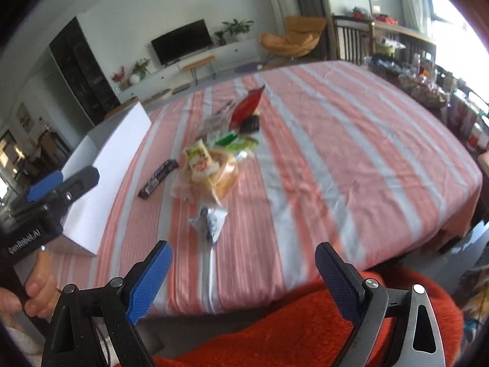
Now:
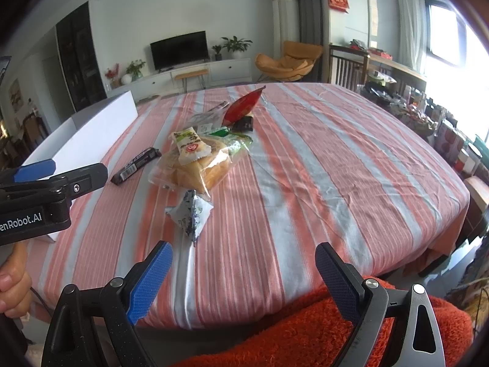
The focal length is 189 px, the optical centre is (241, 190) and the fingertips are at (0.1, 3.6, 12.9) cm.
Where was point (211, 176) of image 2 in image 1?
[223, 185]
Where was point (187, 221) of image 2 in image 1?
[205, 230]
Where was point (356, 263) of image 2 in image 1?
[350, 259]
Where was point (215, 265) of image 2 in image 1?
[231, 263]
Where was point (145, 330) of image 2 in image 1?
[179, 318]
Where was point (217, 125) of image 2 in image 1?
[224, 130]
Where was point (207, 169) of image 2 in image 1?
[217, 183]
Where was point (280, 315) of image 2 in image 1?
[282, 302]
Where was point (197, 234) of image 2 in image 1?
[215, 239]
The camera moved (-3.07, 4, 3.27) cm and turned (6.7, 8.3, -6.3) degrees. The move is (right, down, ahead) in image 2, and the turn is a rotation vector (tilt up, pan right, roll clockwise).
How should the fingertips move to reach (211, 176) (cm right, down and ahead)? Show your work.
In image 1: (223, 185)
Lens distortion: small
Corrected for the turn = (223, 185) rotated by (-6.7, -8.3, 6.3) degrees = (194, 204)
Parallax in y = 204 - 176 = 28 px
Pixels from centre = 204 - 190 = 14 px
Depth = (focal length * move down - pixels from centre * move ahead) / parallax = (189 * 4 - 14 * 3.27) / 28 = (756 - 45.78) / 28 = 710.22 / 28 = 25.4 cm
Right of the camera = (x - centre x) * depth / focal length = (211 - 241) * 25.4 / 189 = -4.0 cm
Down from the camera = (y - centre y) * depth / focal length = (176 - 190) * 25.4 / 189 = -1.9 cm
Offset = (right, down, depth) - fingertips = (-4.0, -1.9, 25.4) - (0.1, 3.6, 12.9) = (-4.1, -5.5, 12.5) cm
Between the fingers? no
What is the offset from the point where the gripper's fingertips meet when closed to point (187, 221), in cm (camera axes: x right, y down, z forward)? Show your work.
In image 1: (205, 230)
Lens distortion: small
Corrected for the turn = (205, 230) rotated by (-6.7, -8.3, 6.3) degrees = (168, 250)
Parallax in y = 250 - 221 = 29 px
Pixels from centre = 250 - 190 = 60 px
Depth = (focal length * move down - pixels from centre * move ahead) / parallax = (189 * 4 - 60 * 3.27) / 29 = (756 - 196.2) / 29 = 559.8 / 29 = 19.3 cm
Right of the camera ~ -5.8 cm
Down from the camera ~ 3.3 cm
Offset = (right, down, depth) - fingertips = (-5.8, 3.3, 19.3) - (0.1, 3.6, 12.9) = (-5.9, -0.3, 6.4) cm
Between the fingers? no
